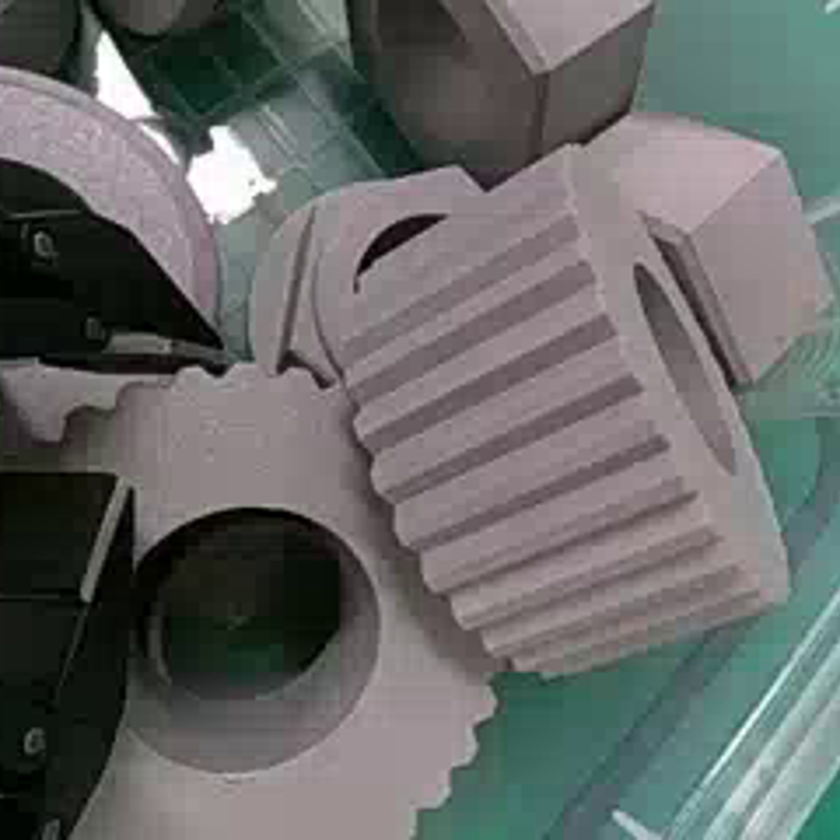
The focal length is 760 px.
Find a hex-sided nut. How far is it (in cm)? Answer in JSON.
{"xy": [705, 180], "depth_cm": 19.7}
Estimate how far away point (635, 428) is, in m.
0.122
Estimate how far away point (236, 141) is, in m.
0.245
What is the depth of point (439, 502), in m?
0.137
